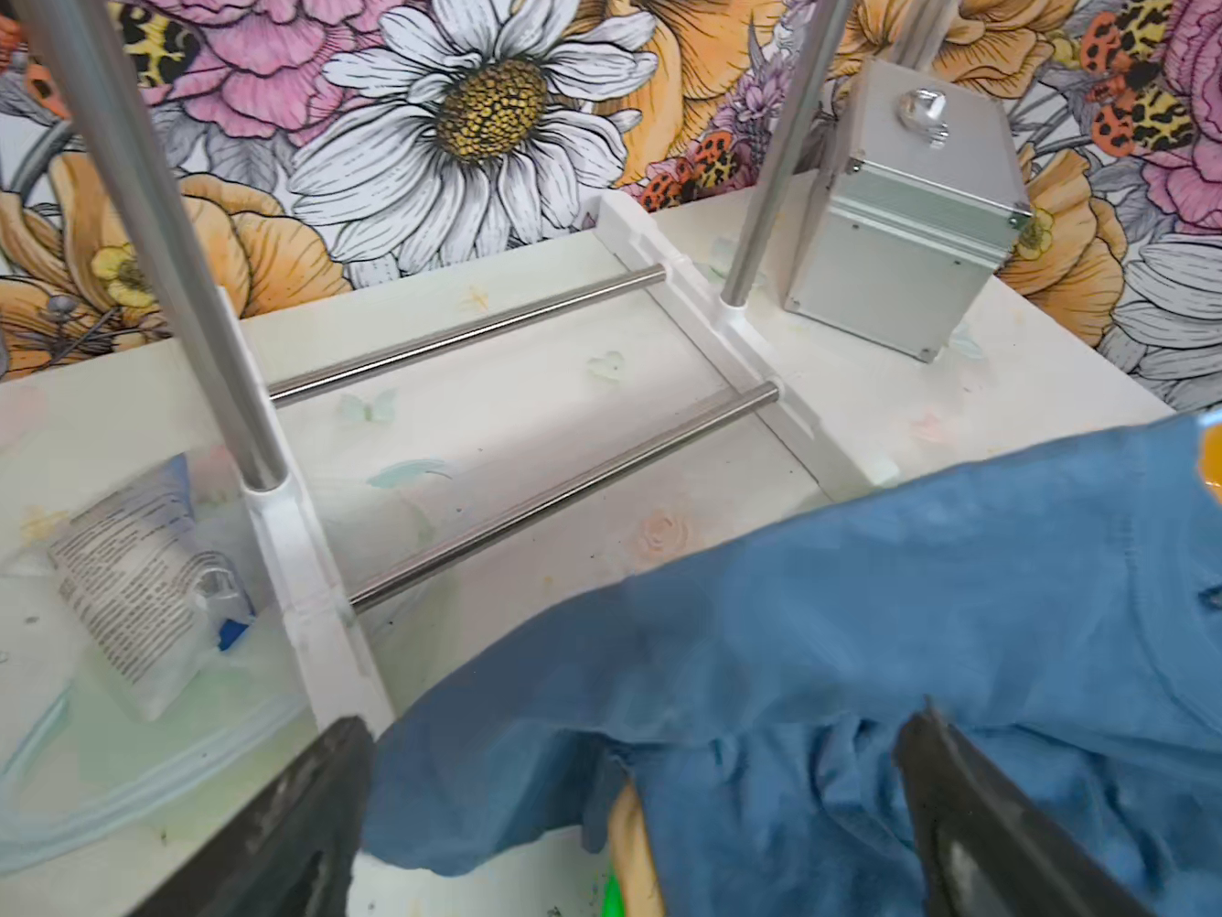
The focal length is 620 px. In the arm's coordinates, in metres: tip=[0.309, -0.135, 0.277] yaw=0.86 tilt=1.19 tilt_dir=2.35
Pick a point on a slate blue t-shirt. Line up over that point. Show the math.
Slate blue t-shirt: pixel (1008, 588)
Going straight down, the gripper lands at: (539, 907)
Error right in the image ≈ 0.131 m
Error up in the image ≈ 0.064 m
Image right, in the arm's axes = (cos(yaw), sin(yaw)) = (cos(0.86), sin(0.86)) = (0.652, 0.758)
Image up, in the arm's axes = (-sin(yaw), cos(yaw)) = (-0.758, 0.652)
Move = error right × image right + error up × image up = 0.131 × (0.652, 0.758) + 0.064 × (-0.758, 0.652) = (0.037, 0.141) m
Target = tip + move = (0.309, -0.135) + (0.037, 0.141) = (0.346, 0.006) m
Length of the move = √(0.037² + 0.141²) = 0.146 m
Lined up before moving (within 0.02 m)? 0.146 ≥ 0.02, so no
